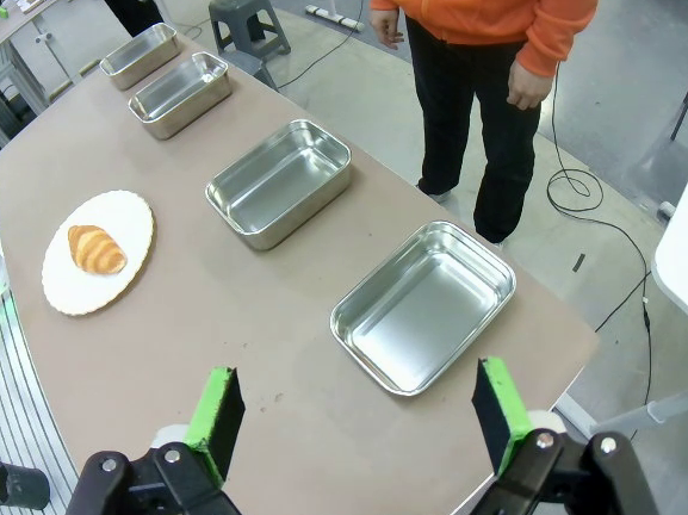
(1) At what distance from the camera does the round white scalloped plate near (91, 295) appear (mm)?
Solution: Depth: 555 mm.
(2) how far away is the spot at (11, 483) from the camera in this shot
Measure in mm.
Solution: Its depth is about 488 mm.
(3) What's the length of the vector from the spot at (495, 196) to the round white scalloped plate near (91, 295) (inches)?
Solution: Around 43.3 in.
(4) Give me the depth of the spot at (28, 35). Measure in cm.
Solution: Close to 311.4 cm.
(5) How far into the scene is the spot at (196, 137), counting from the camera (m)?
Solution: Maybe 0.695 m.
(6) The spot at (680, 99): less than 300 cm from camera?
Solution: yes
